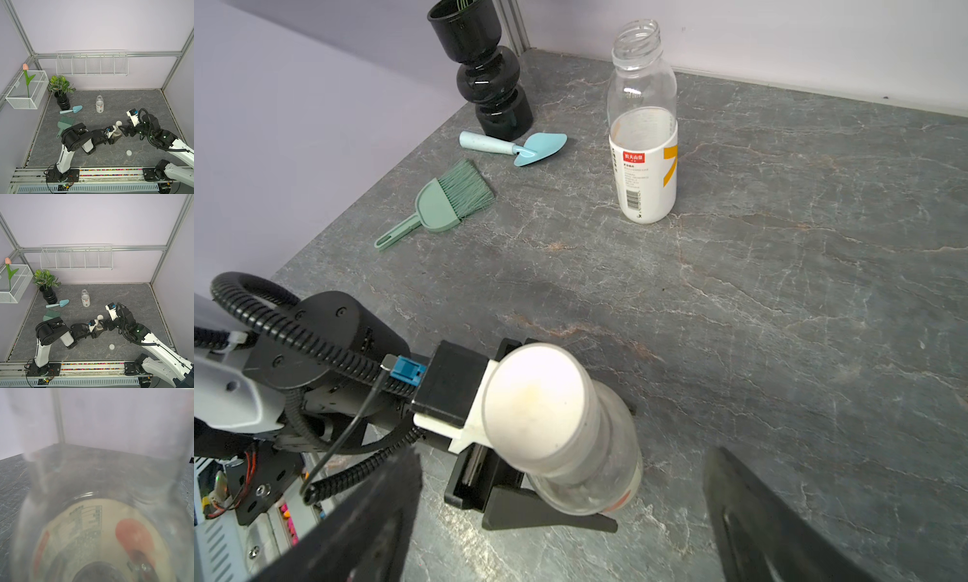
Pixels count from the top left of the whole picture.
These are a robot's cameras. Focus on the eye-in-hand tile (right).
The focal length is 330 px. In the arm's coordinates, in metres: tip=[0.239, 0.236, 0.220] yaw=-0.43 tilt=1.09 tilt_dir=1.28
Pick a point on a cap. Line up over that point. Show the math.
Cap: pixel (536, 402)
Going straight down, the gripper lands at: (627, 504)
Error right in the image ≈ -0.011 m
Error up in the image ≈ 0.020 m
Image right, in the arm's axes = (cos(yaw), sin(yaw)) = (cos(-0.43), sin(-0.43)) = (0.909, -0.417)
Image up, in the arm's axes = (-sin(yaw), cos(yaw)) = (0.417, 0.909)
Move = error right × image right + error up × image up = -0.011 × (0.909, -0.417) + 0.020 × (0.417, 0.909) = (-0.002, 0.023) m
Goal = tip + move = (0.239, 0.236) + (-0.002, 0.023) = (0.237, 0.259) m
Length of the move = √((-0.002)² + 0.023²) = 0.023 m
Lined up already (within 0.02 m)? 0.023 ≥ 0.02, so no
